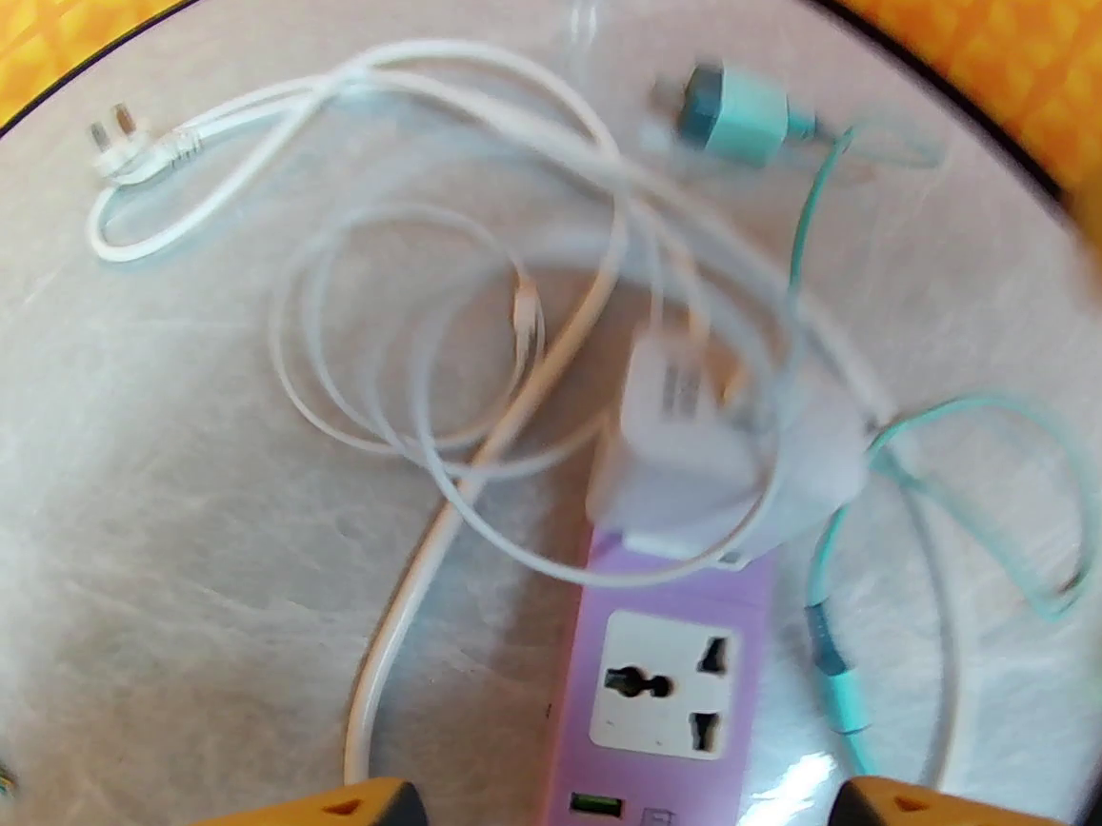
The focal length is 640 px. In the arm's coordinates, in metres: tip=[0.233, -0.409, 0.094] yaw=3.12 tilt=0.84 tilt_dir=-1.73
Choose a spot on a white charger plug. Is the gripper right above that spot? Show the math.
White charger plug: pixel (676, 435)
Where the gripper would land: (542, 758)
Offset right in the image ≈ 0.018 m
Offset up in the image ≈ 0.059 m
Image right, in the arm's axes = (cos(yaw), sin(yaw)) = (cos(3.12), sin(3.12)) = (-1.000, 0.022)
Image up, in the arm's axes = (-sin(yaw), cos(yaw)) = (-0.022, -1.000)
Move = offset right * image right + offset up * image up = 0.018 * (-1.000, 0.022) + 0.059 * (-0.022, -1.000) = (-0.019, -0.059) m
New position = tip + move = (0.233, -0.409) + (-0.019, -0.059) = (0.214, -0.468) m
Length of the move = sqrt((-0.019)^2 + (-0.059)^2) = 0.062 m
Lined up (within 0.02 m)? 0.062 >= 0.02, so no
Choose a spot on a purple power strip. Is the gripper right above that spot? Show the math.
Purple power strip: pixel (657, 739)
Where the gripper would land: (542, 758)
Offset right in the image ≈ 0.027 m
Offset up in the image ≈ 0.005 m
Image right, in the arm's axes = (cos(yaw), sin(yaw)) = (cos(3.12), sin(3.12)) = (-1.000, 0.022)
Image up, in the arm's axes = (-sin(yaw), cos(yaw)) = (-0.022, -1.000)
Move = offset right * image right + offset up * image up = 0.027 * (-1.000, 0.022) + 0.005 * (-0.022, -1.000) = (-0.027, -0.004) m
New position = tip + move = (0.233, -0.409) + (-0.027, -0.004) = (0.206, -0.413) m
Length of the move = sqrt((-0.027)^2 + (-0.004)^2) = 0.027 m
Lined up (within 0.02 m)? 0.027 >= 0.02, so no
